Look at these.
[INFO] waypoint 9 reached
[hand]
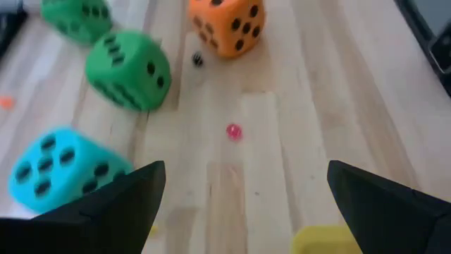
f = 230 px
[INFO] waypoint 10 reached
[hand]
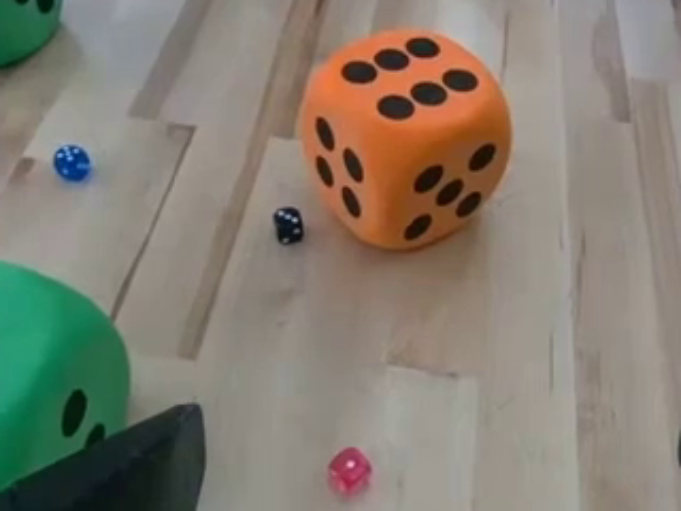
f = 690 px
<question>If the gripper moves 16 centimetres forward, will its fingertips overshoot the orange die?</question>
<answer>no</answer>
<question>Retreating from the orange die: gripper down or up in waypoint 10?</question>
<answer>down</answer>
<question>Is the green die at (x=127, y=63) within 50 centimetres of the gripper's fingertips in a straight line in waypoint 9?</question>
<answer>yes</answer>
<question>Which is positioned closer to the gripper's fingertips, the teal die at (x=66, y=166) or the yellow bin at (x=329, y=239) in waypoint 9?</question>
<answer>the yellow bin</answer>
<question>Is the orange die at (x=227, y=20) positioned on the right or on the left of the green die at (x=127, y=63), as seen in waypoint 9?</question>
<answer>right</answer>
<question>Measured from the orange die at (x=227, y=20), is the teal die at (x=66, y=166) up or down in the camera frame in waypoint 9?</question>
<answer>down</answer>
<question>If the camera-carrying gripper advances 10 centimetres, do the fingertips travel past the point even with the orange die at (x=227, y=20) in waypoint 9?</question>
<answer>no</answer>
